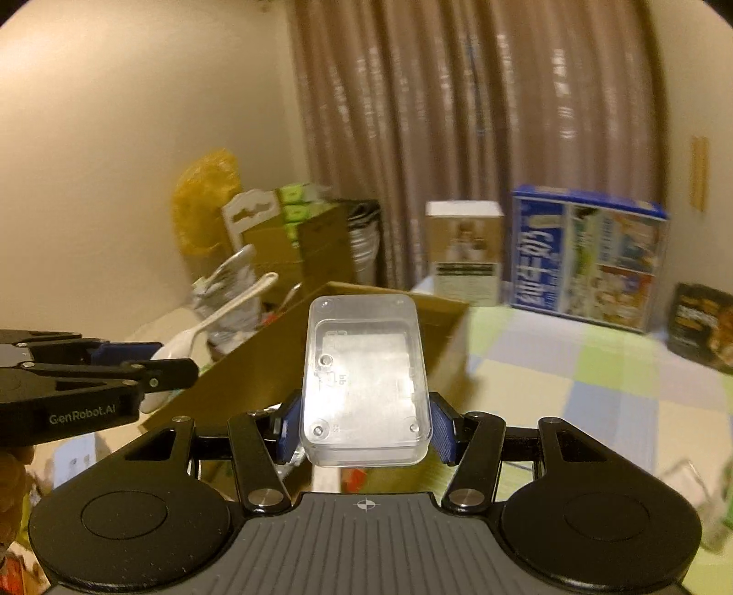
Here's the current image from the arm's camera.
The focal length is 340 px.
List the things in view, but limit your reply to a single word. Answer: Container
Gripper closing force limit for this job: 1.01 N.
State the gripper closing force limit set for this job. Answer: 1.01 N
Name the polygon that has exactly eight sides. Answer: An octagon
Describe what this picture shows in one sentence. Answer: A black gripper holds up a clear plastic container in front of an open cardboard box, beside a table with a checked cloth and a few packages, with a brown curtain behind.
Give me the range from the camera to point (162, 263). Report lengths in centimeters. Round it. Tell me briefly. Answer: Point (162, 263) sits about 140 cm away.
